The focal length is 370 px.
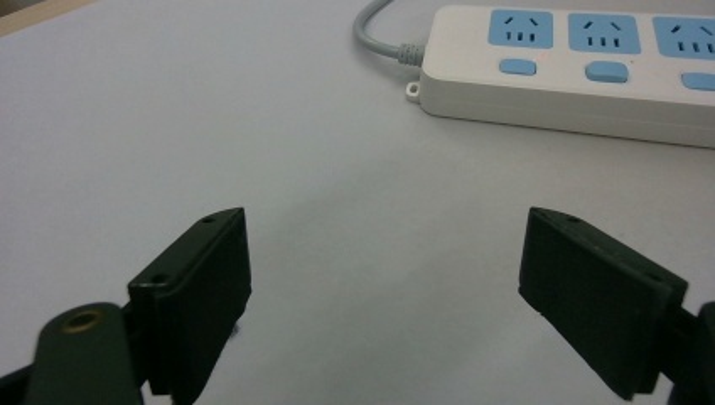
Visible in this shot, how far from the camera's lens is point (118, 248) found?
0.621 feet

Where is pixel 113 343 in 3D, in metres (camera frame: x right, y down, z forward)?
(-0.037, 0.022, 0.056)

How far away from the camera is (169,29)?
0.30m

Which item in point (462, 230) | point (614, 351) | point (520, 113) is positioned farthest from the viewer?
point (520, 113)

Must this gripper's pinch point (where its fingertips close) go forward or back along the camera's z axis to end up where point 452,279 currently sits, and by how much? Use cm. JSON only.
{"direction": "forward", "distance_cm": 4.9}

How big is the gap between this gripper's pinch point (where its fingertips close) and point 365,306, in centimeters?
6.0

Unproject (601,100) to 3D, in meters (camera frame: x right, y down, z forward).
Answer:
(0.120, -0.051, 0.179)

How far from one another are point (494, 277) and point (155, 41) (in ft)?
0.99

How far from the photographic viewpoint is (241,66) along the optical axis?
26.1 cm

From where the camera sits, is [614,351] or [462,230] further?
[462,230]

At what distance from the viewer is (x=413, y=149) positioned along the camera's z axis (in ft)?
0.68

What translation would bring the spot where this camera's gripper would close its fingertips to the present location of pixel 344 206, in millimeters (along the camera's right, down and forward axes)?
(-16, -5, 76)

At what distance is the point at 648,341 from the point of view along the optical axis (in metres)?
0.07

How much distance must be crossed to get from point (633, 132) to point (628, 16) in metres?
0.07

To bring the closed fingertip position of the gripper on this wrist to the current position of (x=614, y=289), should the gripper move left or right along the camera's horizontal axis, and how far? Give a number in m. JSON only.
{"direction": "right", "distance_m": 0.040}

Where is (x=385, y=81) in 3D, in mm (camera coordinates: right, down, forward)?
(18, -79, 238)

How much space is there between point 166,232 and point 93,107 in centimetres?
13.2

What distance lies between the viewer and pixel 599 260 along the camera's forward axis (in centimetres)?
7.3

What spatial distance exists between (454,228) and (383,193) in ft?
0.13

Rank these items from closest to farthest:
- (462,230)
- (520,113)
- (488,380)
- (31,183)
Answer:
(488,380) < (462,230) < (520,113) < (31,183)

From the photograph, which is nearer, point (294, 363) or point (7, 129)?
point (294, 363)

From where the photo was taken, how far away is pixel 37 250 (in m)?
0.19

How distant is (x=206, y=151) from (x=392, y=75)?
0.417 ft

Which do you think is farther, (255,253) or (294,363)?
(255,253)

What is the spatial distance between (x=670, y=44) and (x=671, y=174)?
2.70 inches

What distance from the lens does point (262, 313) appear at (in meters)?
0.16

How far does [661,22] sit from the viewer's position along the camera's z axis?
0.648 feet
